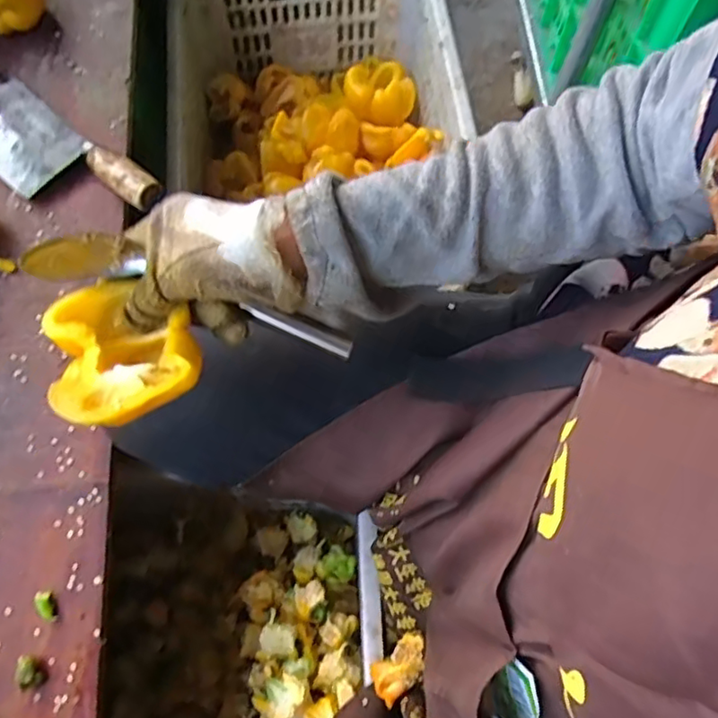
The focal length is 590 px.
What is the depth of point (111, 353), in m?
0.342
